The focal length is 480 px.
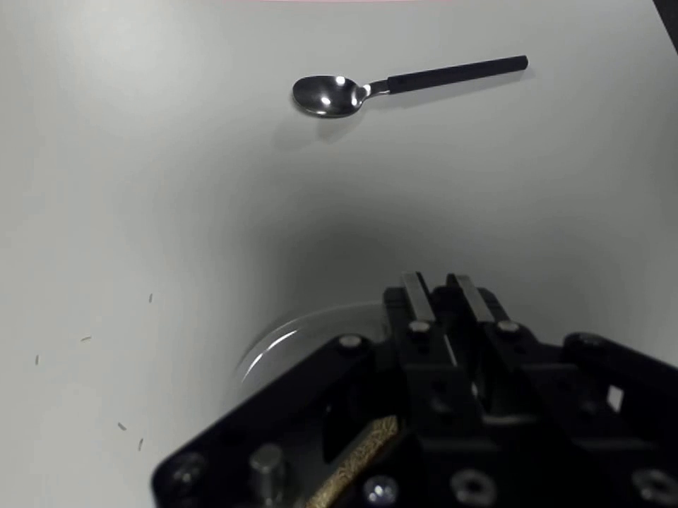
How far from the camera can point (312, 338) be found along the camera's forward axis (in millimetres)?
342

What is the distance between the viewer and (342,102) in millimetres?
391

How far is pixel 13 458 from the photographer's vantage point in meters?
0.341

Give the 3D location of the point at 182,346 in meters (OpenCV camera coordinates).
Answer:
(-0.113, 0.067, 0.352)

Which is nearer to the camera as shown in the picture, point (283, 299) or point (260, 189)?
point (283, 299)

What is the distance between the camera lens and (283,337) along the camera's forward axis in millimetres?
345

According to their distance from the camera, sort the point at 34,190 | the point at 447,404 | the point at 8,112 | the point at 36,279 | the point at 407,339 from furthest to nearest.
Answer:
1. the point at 8,112
2. the point at 34,190
3. the point at 36,279
4. the point at 407,339
5. the point at 447,404

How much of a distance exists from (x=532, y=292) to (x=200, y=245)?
0.814 feet

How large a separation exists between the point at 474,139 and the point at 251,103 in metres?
0.188

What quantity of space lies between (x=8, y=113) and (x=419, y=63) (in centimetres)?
37.2

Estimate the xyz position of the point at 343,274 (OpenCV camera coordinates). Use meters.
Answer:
(0.004, 0.015, 0.355)

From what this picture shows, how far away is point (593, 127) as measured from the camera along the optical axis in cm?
36.9

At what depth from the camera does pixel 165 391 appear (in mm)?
343

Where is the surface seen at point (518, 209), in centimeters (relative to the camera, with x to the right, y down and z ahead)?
(13.2, -3.3, 35.5)

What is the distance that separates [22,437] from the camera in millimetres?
345

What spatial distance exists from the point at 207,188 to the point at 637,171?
328mm

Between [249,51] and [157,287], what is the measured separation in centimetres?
22.4

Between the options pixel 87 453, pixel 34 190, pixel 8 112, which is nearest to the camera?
pixel 87 453

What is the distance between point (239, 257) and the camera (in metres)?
0.369

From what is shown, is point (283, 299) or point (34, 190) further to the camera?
point (34, 190)

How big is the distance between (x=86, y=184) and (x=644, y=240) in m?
0.434

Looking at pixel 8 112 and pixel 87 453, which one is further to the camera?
pixel 8 112

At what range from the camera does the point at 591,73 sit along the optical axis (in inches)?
15.15
